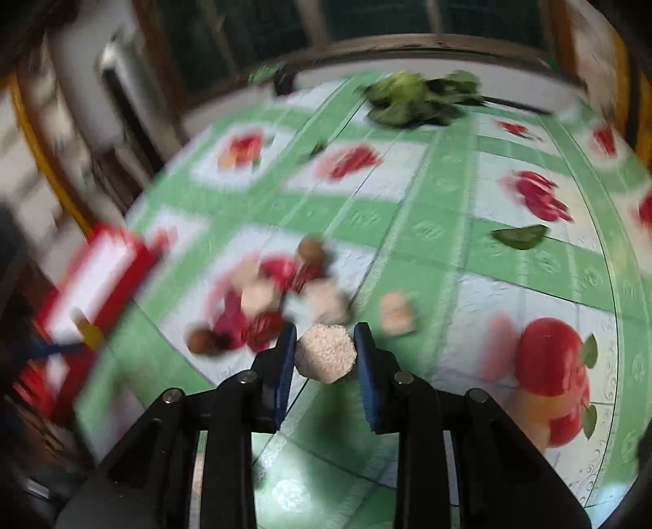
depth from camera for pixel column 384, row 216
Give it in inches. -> 7.7 inches
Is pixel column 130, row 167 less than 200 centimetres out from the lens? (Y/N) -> Y
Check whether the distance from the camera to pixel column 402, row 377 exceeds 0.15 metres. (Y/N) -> N
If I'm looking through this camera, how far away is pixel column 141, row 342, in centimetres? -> 17.5 centimetres
